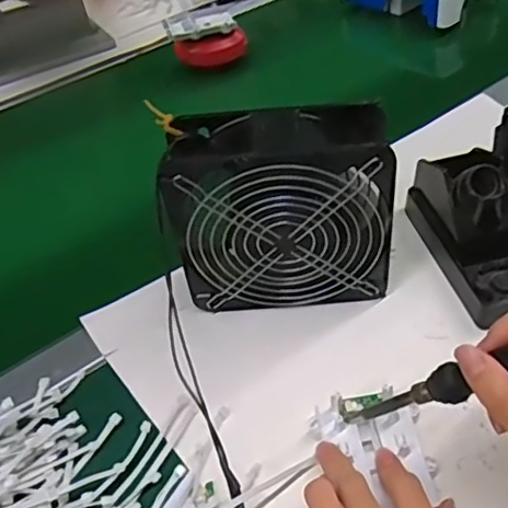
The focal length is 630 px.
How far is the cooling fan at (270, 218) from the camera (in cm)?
46.2
